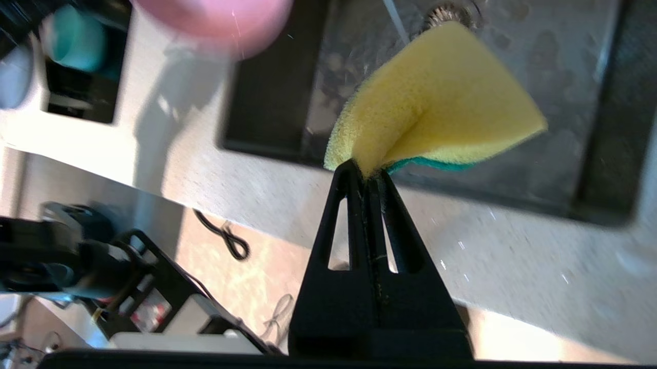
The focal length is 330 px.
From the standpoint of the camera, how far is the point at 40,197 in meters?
2.73

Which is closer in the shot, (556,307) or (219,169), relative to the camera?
(556,307)

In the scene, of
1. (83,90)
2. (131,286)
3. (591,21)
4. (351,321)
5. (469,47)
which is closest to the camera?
(351,321)

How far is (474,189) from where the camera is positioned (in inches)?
20.53

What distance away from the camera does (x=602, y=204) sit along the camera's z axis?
361mm

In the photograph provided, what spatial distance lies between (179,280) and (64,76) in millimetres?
583

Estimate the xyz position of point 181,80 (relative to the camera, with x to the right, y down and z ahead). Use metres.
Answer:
(-0.250, -0.174, 0.560)

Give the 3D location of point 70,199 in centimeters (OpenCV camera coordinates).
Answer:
(-196.6, 12.0, 250.1)

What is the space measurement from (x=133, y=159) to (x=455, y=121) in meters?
0.64

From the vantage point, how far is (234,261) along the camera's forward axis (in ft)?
5.41

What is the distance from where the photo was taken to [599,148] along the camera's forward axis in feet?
1.36

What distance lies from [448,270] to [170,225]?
190.8cm

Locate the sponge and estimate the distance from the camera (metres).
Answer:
[436,108], 0.122 metres

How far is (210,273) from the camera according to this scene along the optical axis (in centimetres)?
172.4

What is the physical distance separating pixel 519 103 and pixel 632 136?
0.29 m

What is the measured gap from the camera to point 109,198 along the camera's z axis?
88.41 inches

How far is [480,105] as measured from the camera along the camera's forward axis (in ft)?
0.41

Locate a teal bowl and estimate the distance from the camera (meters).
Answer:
(74, 43), 0.628 meters

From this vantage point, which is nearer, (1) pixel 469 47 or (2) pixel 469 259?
(1) pixel 469 47
